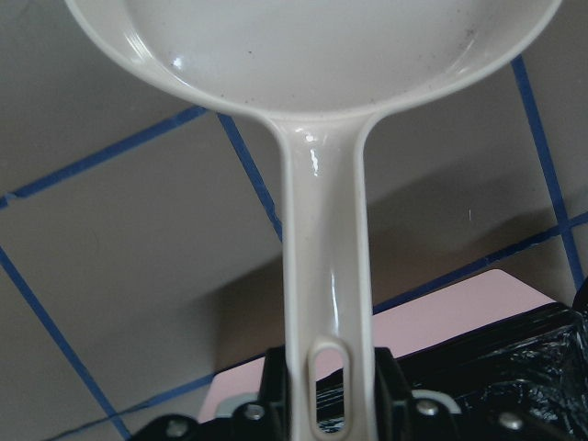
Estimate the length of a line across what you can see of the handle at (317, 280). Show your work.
Actual size ≈ 3.0 cm
Edge pixels: (284, 282), (369, 279)
Size in the image = √((369 - 284)² + (282 - 279)²) = 85 px
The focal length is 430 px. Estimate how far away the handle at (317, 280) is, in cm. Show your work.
Distance = focal length · actual size / size in the image = 430 · 3.0 / 85 = 15.2 cm
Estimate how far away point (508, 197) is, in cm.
36.8
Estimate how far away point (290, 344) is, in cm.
14.7
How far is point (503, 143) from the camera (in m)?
0.354
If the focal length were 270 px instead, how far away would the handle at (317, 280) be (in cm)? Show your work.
Distance = focal length · actual size / size in the image = 270 · 3.0 / 85 = 9.5 cm
